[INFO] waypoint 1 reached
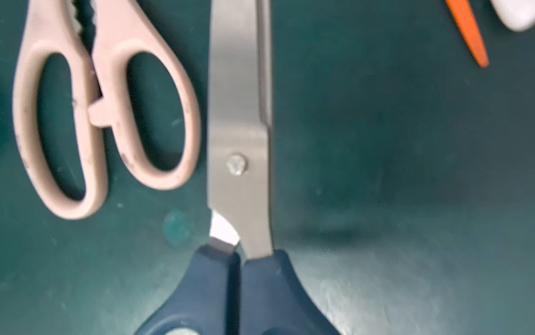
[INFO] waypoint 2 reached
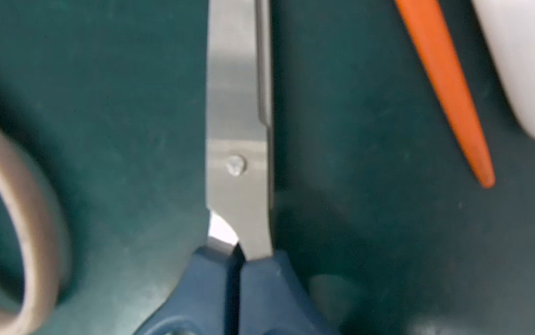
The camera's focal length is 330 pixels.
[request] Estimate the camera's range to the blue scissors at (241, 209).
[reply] approximately 85 mm
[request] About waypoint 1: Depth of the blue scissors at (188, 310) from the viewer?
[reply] approximately 88 mm
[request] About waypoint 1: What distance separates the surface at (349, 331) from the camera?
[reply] approximately 150 mm
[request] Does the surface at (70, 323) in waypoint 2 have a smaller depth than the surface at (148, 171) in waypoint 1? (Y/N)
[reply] Y
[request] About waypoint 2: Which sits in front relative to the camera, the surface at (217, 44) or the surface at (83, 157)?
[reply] the surface at (217, 44)
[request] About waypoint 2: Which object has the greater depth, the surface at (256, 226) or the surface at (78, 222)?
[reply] the surface at (78, 222)
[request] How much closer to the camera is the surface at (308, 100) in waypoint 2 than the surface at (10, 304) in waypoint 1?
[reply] 96 mm
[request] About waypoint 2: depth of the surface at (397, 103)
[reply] approximately 85 mm
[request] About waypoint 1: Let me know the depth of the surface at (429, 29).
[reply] approximately 132 mm
